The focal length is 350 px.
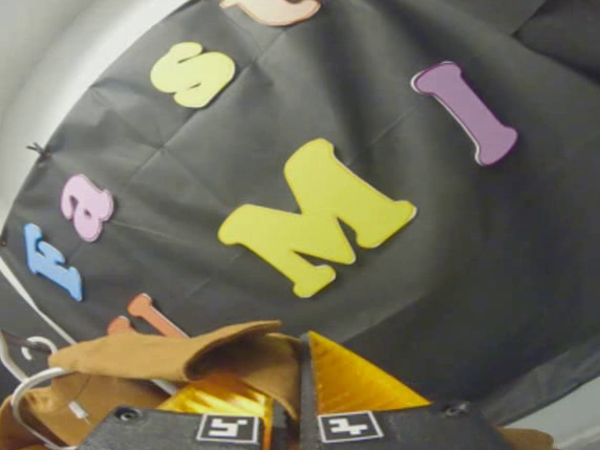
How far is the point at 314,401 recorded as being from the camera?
9.0 cm

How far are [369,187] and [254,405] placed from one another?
0.741 m

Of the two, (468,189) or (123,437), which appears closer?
(123,437)

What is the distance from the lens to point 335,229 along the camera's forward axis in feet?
2.732

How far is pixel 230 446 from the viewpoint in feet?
0.204

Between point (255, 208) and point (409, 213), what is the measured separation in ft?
1.249

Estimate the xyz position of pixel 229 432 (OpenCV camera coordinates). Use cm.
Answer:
(-1.6, 5.6, 6.8)

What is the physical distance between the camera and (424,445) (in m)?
0.060

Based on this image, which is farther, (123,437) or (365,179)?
(365,179)

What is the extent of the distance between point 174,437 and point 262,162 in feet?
2.692

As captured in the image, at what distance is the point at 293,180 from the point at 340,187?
116mm

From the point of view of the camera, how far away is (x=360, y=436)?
0.218 feet

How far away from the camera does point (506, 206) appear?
734mm

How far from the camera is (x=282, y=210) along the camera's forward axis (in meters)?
0.859

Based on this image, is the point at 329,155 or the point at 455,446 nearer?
the point at 455,446

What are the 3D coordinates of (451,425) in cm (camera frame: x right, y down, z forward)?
(4.0, 5.6, 6.7)

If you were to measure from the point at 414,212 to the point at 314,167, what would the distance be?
0.265m

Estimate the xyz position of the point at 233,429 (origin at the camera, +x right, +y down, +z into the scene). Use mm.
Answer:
(-15, 56, 69)

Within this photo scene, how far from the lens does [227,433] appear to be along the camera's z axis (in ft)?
0.220

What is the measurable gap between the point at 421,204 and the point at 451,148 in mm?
166

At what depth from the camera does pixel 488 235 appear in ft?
2.495
